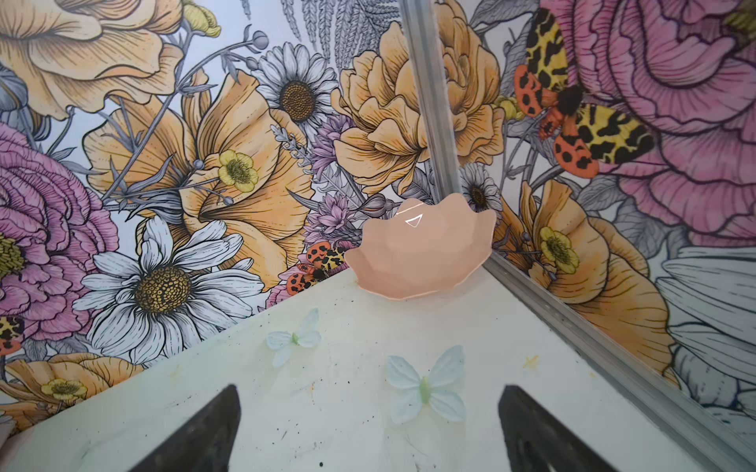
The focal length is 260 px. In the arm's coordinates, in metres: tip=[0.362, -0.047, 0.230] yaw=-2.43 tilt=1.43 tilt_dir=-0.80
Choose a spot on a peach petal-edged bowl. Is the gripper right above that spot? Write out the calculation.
Peach petal-edged bowl: pixel (421, 253)
Going straight down, the gripper lands: below the image
Offset right in the image ~ 0.028 m
Offset up in the image ~ 0.354 m
Image right, in the arm's axes = (cos(yaw), sin(yaw)) = (cos(-2.43), sin(-2.43)) = (-0.757, -0.653)
Image up, in the arm's axes = (-sin(yaw), cos(yaw)) = (0.653, -0.757)
Move = offset right * image right + offset up * image up = 0.028 * (-0.757, -0.653) + 0.354 * (0.653, -0.757) = (0.210, -0.286) m
New position = tip + move = (0.362, -0.047) + (0.210, -0.286) = (0.572, -0.333) m
Distance to move = sqrt(0.210**2 + (-0.286)**2) = 0.355 m
Lined up (within 0.02 m)? 0.355 >= 0.02, so no
